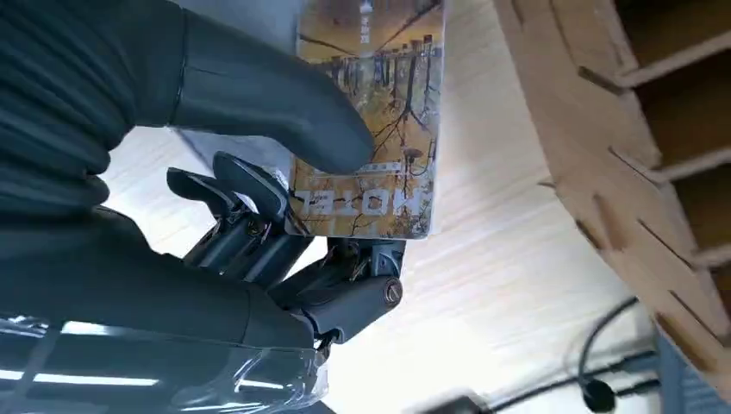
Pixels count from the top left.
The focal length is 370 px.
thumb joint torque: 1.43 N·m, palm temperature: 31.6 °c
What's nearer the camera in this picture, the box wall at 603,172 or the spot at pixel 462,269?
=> box wall at 603,172
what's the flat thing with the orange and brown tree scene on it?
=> it's a hotel card, held in the robot's hand.
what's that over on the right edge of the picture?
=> it's a brown slotted structure with compartments, looks like thin wood or cardboard.
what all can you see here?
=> there's a black robot hand, a printed card, a pale wood-look surface, a brown slotted wooden or cardboard structure and some dark cables.
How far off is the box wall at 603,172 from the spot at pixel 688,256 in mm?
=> 39
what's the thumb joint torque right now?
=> 1.43 N·m
